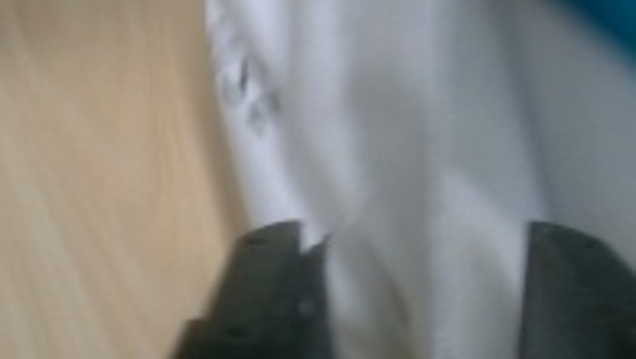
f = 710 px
**Where along the depth axis is the surface at column 226, row 314, counting from the camera?**
7.9 centimetres

**Which one is more distant from the lens: the surface at column 83, row 282 or the surface at column 83, row 76?**
the surface at column 83, row 76

**Less than 30 centimetres between the lens and the surface at column 141, row 288?**
yes

**I want to know how far the surface at column 83, row 76 is from the surface at column 226, row 314.**
13.9 centimetres

